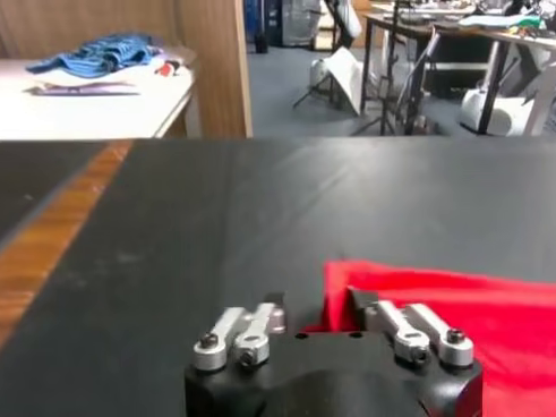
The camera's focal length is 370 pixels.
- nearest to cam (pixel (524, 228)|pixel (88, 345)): pixel (88, 345)
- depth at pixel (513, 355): 20.6 centimetres
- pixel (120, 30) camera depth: 118.0 centimetres
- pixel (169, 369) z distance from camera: 22.5 centimetres
